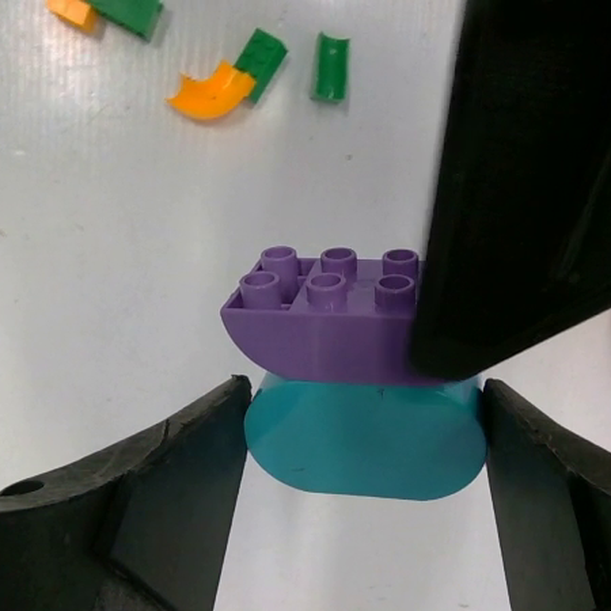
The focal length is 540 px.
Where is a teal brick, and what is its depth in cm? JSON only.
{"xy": [262, 54], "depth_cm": 25.9}
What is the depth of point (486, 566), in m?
0.396
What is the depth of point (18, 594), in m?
0.058
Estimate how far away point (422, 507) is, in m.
0.367
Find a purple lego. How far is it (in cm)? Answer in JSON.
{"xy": [326, 318], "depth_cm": 11.9}
